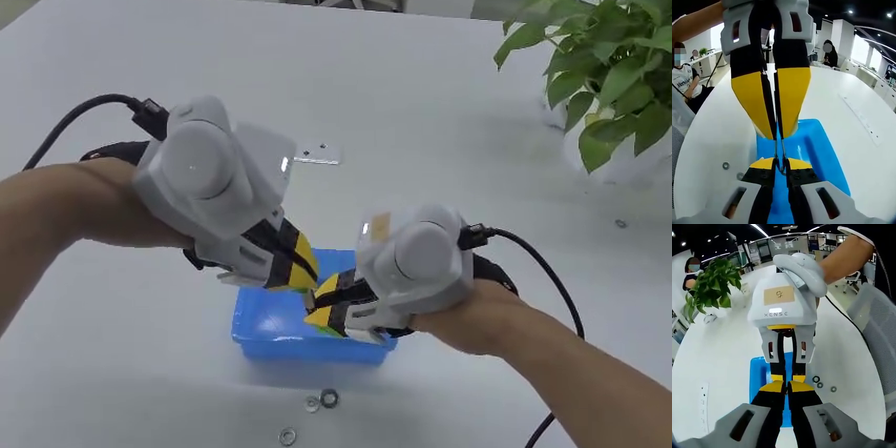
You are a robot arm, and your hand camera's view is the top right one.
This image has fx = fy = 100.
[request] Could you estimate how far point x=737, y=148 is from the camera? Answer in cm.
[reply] about 18.1 cm
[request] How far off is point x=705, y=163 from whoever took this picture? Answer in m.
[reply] about 0.136 m
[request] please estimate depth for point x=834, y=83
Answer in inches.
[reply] about 20.0 in
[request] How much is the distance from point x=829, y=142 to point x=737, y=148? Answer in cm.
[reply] about 17.9 cm
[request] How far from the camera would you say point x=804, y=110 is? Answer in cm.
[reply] about 29.3 cm
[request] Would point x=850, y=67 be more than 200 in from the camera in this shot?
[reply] no
